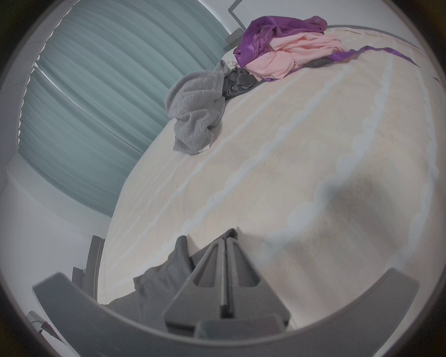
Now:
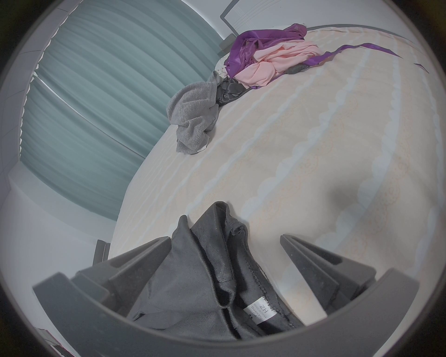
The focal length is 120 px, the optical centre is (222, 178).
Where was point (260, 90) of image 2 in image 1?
[277, 83]
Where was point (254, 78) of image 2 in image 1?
[269, 69]
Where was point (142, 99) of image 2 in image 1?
[142, 92]
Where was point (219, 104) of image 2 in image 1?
[226, 98]
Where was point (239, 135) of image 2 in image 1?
[254, 135]
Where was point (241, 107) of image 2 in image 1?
[254, 101]
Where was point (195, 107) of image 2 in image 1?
[197, 97]
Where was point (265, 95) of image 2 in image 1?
[285, 88]
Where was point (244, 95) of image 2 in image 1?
[256, 88]
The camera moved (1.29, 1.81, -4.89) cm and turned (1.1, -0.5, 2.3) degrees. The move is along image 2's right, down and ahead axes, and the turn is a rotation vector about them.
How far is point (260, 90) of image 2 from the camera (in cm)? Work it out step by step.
Match in image 1: (277, 83)
Lens distortion: too large to triangulate
Estimated depth ≈ 24.1 cm
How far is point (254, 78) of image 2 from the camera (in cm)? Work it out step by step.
Match in image 1: (269, 69)
Lens distortion: too large to triangulate
Estimated depth ≈ 24.2 cm
